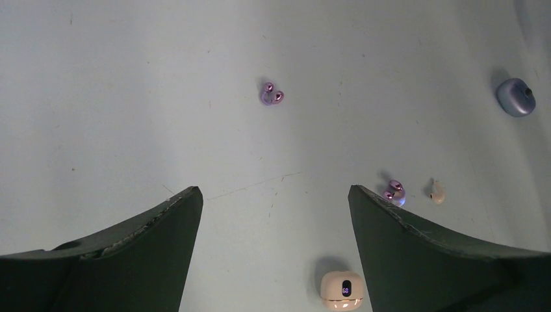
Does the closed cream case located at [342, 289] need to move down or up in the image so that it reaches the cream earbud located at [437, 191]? up
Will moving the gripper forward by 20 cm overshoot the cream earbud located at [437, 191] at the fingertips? yes
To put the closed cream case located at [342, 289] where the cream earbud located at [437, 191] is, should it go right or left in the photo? right
